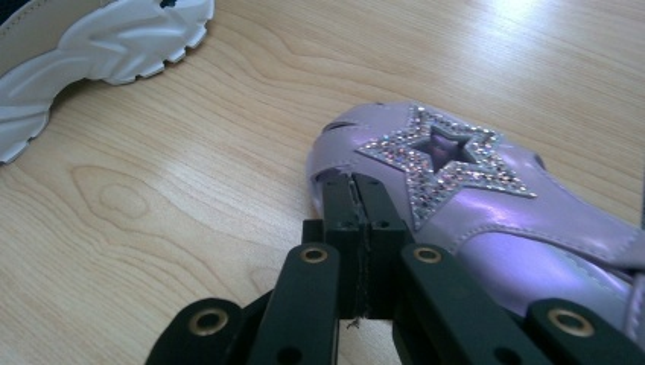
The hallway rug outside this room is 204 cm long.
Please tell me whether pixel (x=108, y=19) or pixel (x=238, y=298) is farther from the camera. pixel (x=108, y=19)
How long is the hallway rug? 204 cm
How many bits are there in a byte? Eight bits
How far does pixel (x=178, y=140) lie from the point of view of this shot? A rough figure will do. 16 cm
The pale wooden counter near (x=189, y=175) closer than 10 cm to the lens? no
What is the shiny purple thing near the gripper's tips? It's a light purple shoe.
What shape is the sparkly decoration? A star
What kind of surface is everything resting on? Everything is on a light, wood-grain surface.
